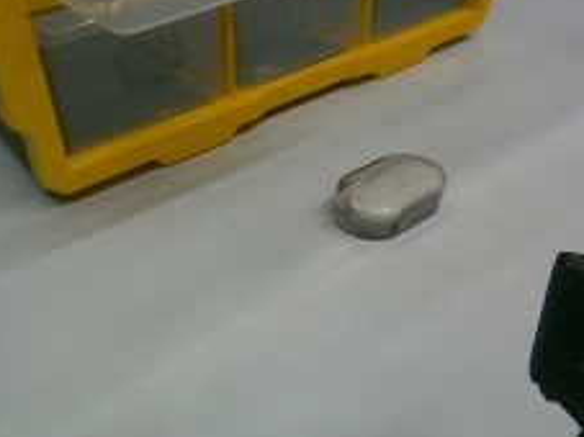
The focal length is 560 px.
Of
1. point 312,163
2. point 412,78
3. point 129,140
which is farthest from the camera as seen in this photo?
point 412,78

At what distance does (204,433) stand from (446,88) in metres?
0.33

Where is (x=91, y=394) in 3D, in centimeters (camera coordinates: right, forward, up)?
(-8.2, 21.5, -7.2)

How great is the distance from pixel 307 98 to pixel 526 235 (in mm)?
189

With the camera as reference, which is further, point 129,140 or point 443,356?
point 129,140

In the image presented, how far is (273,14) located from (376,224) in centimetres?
16.8

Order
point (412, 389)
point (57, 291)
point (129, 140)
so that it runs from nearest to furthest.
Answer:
point (412, 389)
point (57, 291)
point (129, 140)

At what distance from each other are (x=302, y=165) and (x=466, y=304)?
5.36 inches

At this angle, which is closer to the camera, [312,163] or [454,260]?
[454,260]

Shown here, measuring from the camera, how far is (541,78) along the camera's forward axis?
451 mm

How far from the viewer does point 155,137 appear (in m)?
0.33

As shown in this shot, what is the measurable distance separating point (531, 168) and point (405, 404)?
0.634 ft

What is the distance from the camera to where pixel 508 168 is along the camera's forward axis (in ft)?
1.16

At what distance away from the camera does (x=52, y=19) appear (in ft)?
0.86

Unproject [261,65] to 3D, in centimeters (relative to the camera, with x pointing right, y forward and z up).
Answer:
(-2.2, 38.3, 10.3)

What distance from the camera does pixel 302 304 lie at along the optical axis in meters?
0.26

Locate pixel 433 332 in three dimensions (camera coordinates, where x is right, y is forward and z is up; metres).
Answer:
(0.060, 0.250, -0.050)

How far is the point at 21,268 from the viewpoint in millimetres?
273

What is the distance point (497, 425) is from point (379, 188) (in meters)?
0.13

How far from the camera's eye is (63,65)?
0.28 metres

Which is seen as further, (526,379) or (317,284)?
(317,284)

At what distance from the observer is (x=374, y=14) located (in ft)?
1.41

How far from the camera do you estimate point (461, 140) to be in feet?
1.25
